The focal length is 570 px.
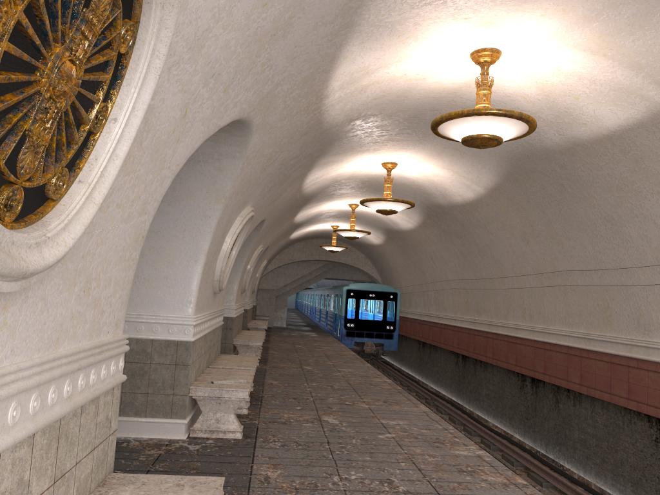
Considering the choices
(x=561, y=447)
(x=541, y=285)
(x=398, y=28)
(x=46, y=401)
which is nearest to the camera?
(x=46, y=401)

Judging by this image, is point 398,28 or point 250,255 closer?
point 398,28

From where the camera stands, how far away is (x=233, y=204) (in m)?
6.27

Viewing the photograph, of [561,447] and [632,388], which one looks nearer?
[632,388]

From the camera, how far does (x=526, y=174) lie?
8496 mm

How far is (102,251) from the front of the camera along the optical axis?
253 centimetres

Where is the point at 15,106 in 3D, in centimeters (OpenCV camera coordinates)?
(-110, -49, 200)

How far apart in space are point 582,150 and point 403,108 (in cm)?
224

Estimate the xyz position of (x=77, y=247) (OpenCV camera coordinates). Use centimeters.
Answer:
(-98, 0, 222)

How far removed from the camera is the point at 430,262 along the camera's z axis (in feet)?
53.8

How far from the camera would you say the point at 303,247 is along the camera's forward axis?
80.8 ft

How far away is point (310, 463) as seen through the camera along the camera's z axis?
5187 millimetres

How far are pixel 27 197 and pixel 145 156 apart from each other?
847 millimetres

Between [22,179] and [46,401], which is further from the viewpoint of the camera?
[46,401]

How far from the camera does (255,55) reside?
346 centimetres

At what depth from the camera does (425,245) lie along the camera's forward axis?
15796 mm

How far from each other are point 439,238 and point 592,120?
8055mm

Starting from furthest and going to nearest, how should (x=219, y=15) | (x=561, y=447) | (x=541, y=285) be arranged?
1. (x=541, y=285)
2. (x=561, y=447)
3. (x=219, y=15)

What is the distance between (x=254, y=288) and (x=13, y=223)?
17.6 meters

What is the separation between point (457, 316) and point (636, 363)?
737 centimetres

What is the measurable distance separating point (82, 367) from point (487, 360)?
11382 millimetres

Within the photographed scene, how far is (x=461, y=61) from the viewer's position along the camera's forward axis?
5863 mm

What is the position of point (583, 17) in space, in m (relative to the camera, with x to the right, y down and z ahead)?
(2.12, -1.93, 4.78)
